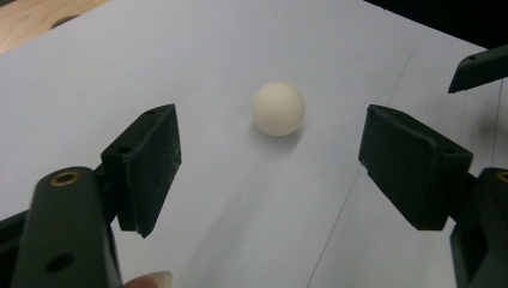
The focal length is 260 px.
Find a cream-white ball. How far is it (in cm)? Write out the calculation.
Pixel: (279, 102)
Endpoints: (278, 82), (278, 135)
Span in the image = 135 - 82 = 53 px
Real span ≈ 3.7 cm
Depth = focal length × real span / span in the image = 260 × 3.7 / 53 = 18.2 cm
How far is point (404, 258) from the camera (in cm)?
16.6
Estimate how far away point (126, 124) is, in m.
0.195
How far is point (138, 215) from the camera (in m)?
0.078
